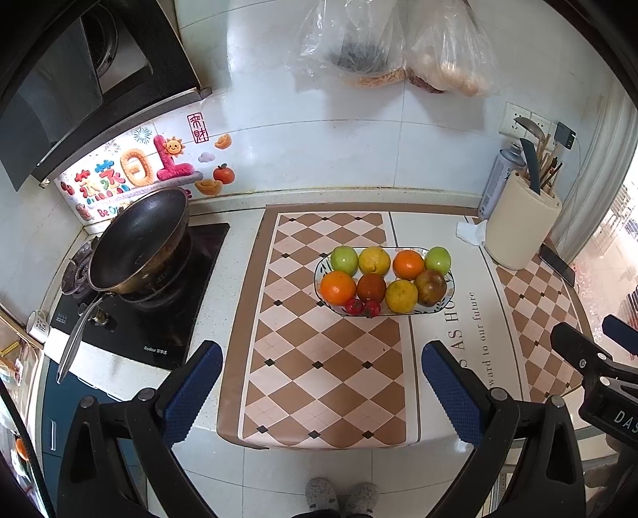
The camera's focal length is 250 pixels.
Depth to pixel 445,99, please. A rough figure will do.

Approx. 0.39 m.

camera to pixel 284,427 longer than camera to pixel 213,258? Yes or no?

No.

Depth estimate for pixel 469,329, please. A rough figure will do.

Approx. 0.40 m.

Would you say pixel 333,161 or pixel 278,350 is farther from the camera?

Pixel 333,161.

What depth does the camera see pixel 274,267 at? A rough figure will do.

Approx. 0.52 m.

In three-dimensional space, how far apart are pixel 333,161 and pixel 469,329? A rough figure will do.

Approx. 0.48 m.

